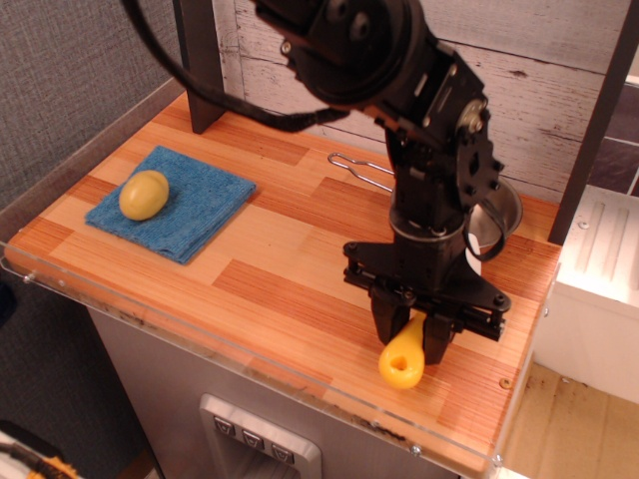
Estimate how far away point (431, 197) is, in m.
0.298
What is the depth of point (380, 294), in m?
0.365
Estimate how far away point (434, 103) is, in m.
0.245
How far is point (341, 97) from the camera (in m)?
0.214
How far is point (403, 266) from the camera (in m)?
0.343
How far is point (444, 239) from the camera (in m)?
0.312
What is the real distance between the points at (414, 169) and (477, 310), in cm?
10.5
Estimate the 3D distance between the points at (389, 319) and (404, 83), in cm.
18.0
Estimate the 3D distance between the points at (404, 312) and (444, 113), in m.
0.178
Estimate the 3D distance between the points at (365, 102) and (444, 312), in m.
0.162
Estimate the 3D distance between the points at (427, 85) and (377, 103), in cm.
2.9
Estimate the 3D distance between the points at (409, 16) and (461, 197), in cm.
11.1
